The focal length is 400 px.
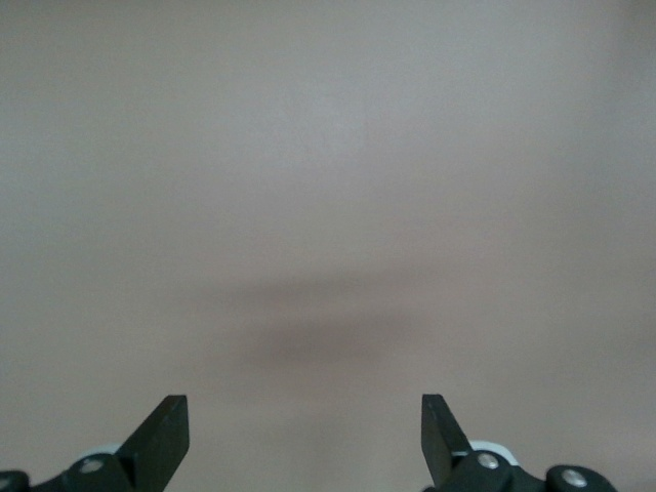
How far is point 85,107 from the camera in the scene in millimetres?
538

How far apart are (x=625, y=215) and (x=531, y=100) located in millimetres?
219

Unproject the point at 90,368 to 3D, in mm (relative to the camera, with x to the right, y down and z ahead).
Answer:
(-364, 179, 596)

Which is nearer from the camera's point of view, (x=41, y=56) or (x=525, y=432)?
(x=41, y=56)

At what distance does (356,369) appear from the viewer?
1.974 ft

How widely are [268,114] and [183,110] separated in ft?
0.377

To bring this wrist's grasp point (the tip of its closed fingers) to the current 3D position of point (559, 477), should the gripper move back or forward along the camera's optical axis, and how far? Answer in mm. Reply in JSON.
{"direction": "back", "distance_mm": 70}

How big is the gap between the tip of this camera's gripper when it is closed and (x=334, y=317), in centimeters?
42.6

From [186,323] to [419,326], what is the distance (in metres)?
0.347

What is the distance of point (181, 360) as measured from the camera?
0.596 m

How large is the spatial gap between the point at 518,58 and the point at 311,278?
41.6 centimetres

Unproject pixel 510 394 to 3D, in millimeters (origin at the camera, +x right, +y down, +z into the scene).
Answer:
(279, 223, 611)

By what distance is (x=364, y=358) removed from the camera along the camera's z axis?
0.599 m

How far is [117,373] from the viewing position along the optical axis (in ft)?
1.962

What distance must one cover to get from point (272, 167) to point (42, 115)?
0.321 m

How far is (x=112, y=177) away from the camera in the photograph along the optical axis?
0.553 m

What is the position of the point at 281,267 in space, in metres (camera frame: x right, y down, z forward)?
(-0.072, 0.024, 0.576)

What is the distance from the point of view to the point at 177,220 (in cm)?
56.4

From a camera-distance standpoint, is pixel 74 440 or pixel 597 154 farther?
pixel 74 440

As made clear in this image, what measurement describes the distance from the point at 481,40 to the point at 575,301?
40.0cm

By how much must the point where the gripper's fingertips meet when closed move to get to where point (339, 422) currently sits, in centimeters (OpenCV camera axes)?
(2.4, 20.6, 45.1)

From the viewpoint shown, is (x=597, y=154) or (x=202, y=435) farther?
(x=202, y=435)

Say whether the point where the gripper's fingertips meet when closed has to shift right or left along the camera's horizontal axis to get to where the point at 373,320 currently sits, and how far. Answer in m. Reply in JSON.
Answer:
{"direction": "right", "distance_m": 0.073}

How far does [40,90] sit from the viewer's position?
534 millimetres

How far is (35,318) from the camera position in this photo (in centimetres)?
58.3
